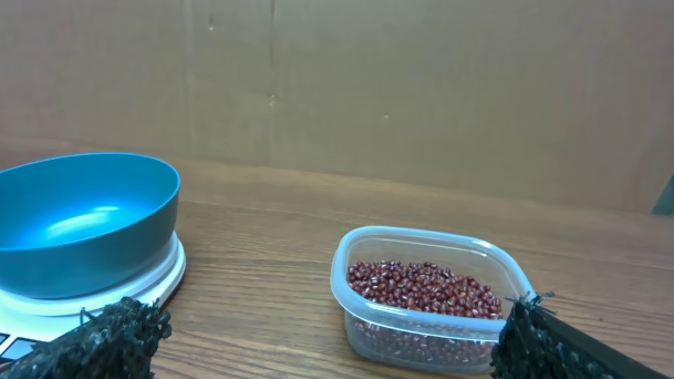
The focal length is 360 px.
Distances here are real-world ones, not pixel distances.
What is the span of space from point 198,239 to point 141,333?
356 mm

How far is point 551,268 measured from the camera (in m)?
0.426

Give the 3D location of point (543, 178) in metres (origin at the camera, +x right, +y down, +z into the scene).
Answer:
(0.340, -0.017, 0.592)

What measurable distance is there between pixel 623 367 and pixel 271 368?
0.857 ft

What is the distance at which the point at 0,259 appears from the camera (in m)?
0.232

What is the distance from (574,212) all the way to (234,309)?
53.4 centimetres

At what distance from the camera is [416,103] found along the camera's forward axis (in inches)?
22.22

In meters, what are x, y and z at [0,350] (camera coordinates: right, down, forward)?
(-0.239, 0.114, 0.251)

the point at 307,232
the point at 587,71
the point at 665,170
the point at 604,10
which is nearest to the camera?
the point at 307,232

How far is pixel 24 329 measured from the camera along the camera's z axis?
0.264 m

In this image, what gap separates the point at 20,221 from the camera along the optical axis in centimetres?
32.0

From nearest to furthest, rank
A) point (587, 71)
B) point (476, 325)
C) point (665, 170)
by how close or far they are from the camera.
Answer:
point (476, 325)
point (587, 71)
point (665, 170)

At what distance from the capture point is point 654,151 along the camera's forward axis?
55.5 cm

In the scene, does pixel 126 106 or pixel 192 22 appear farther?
pixel 126 106

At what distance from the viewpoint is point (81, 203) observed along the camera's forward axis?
1.192ft

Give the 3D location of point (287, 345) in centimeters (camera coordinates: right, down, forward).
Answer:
(-4.2, 13.0, 29.9)

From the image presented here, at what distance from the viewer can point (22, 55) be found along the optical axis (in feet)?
1.986

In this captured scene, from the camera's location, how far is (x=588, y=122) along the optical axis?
1.800 feet

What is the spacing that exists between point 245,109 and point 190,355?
416 mm

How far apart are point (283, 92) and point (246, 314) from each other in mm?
372

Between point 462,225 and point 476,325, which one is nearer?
point 476,325

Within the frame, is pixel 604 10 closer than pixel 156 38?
Yes

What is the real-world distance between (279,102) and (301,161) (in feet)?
0.346
